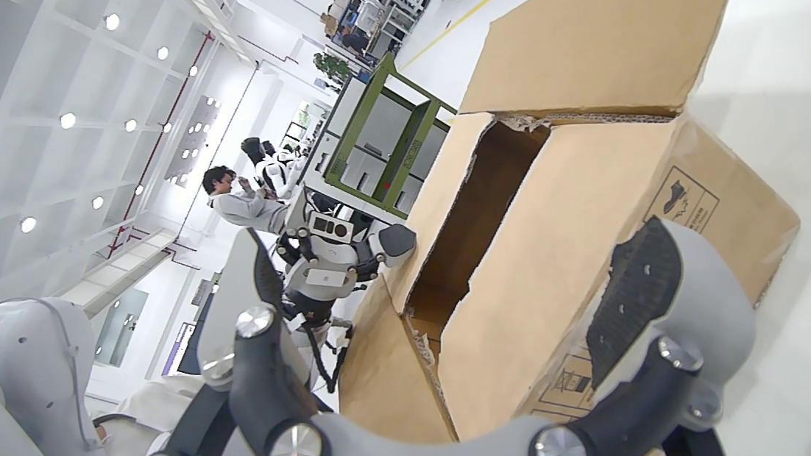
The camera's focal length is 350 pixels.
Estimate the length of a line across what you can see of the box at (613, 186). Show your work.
Real size: about 33.1 cm
Endpoints: (457, 115), (778, 262)
Size in the image = sqrt((778 - 457)^2 + (262 - 115)^2) = 353 px
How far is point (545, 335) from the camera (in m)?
0.203
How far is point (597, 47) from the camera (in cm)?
23.2
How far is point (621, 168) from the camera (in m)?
0.194
